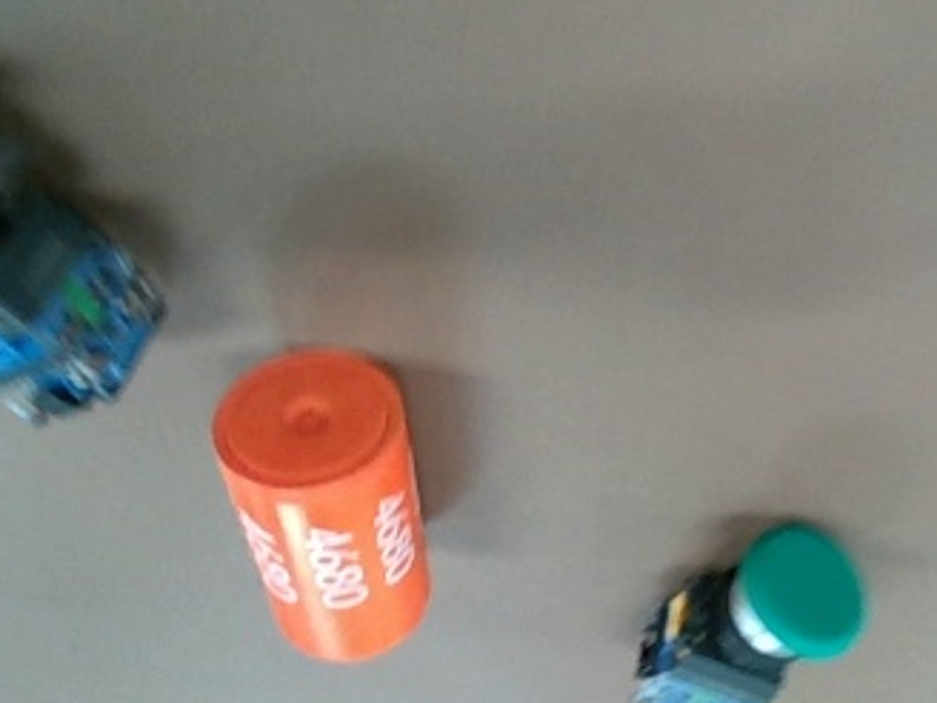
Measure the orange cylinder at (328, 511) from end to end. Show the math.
Actual size ~ 8.8 cm
Endpoints: (292, 350), (362, 662)
Size in the image = sqrt((362 - 292)**2 + (662 - 350)**2) = 320 px
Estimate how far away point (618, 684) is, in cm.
38.9
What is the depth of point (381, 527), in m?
0.270
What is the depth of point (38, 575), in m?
0.384
